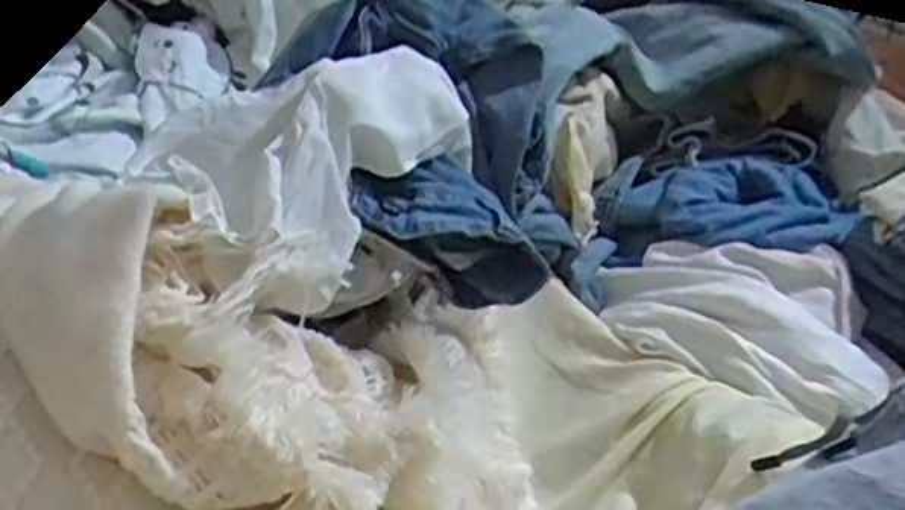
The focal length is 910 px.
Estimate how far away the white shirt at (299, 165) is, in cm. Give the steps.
Endpoints: (205, 271), (449, 80)
Physical size ≈ 19.4 cm
Size in the image = √((449 - 205)² + (271 - 80)²) = 310 px
Depth = focal length · physical size / size in the image = 910 · 19.4 / 310 = 56.9 cm
